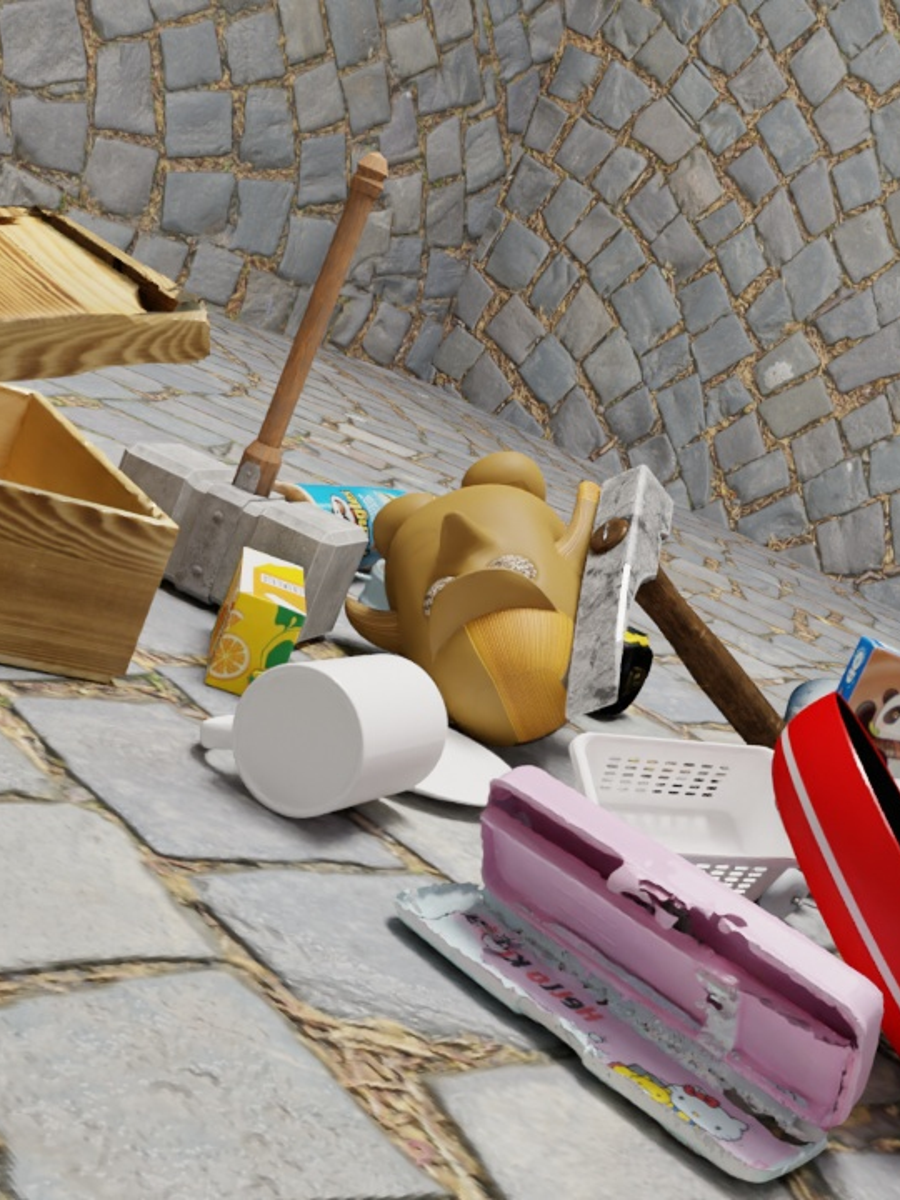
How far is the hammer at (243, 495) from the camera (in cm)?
102.6
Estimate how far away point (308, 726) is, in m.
0.737
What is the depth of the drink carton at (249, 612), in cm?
92.3
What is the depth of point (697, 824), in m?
0.798
